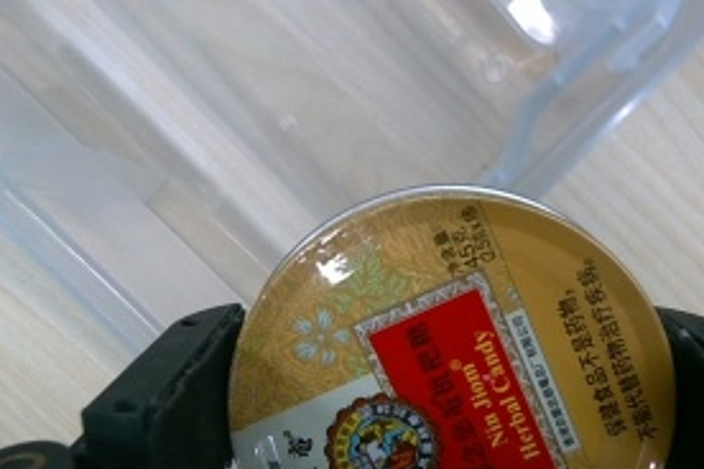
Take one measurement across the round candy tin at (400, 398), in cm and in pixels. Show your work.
Physical size ≈ 6.0 cm
Opposite edges: (230, 398), (672, 398)
Size in the image = 672 - 230 = 442 px
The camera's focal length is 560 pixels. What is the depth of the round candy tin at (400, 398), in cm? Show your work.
Distance from the camera = focal length × physical size / size in the image = 560 × 6.0 / 442 = 7.6 cm
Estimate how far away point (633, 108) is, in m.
0.244
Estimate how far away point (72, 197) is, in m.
0.235
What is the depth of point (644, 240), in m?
0.252
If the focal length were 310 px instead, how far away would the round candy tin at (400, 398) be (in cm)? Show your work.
Distance from the camera = focal length × physical size / size in the image = 310 × 6.0 / 442 = 4.2 cm
